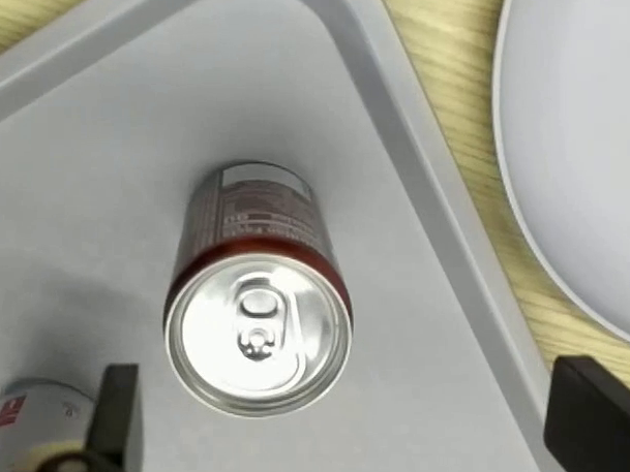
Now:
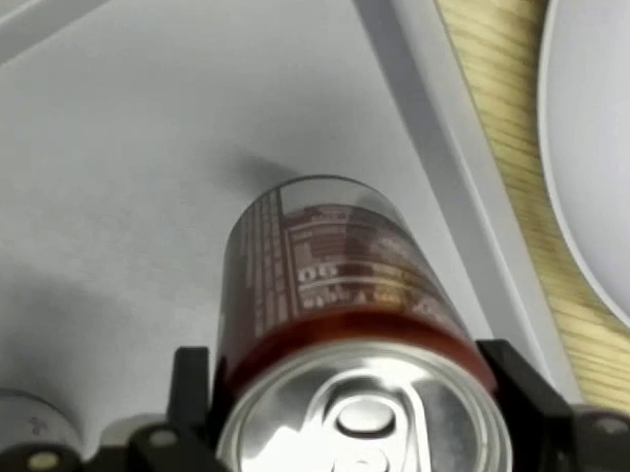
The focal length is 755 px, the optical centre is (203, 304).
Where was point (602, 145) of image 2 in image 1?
[553, 153]
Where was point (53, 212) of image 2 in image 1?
[81, 222]
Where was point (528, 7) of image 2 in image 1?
[482, 38]
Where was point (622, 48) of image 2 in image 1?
[565, 70]
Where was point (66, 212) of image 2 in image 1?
[92, 221]
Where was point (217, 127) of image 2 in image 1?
[220, 146]
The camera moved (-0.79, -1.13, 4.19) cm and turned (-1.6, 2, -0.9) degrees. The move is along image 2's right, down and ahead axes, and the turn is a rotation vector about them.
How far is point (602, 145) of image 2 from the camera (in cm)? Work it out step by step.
Same point in image 1: (553, 153)
Lens distortion: small
Corrected for the turn = (553, 153) rotated by (1.6, -2, 0.9) degrees = (526, 139)
Parallax in x = 526 - 602 = -76 px
Pixels from centre = 526 - 203 = 323 px
Depth = (focal length * move right - pixels from centre * move ahead) / parallax = (755 * (-0.79) - 323 * 4.19) / (-76) = (-596.45 - 1353.37) / (-76) = -1949.82 / (-76) = 25.7 cm
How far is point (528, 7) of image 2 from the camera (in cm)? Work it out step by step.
Same point in image 1: (482, 38)
Lens distortion: small
Corrected for the turn = (482, 38) rotated by (1.6, -2, 0.9) degrees = (459, 22)
Parallax in x = 459 - 528 = -69 px
Pixels from centre = 459 - 203 = 256 px
Depth = (focal length * move right - pixels from centre * move ahead) / parallax = (755 * (-0.79) - 256 * 4.19) / (-69) = (-596.45 - 1072.64) / (-69) = -1669.09 / (-69) = 24.2 cm
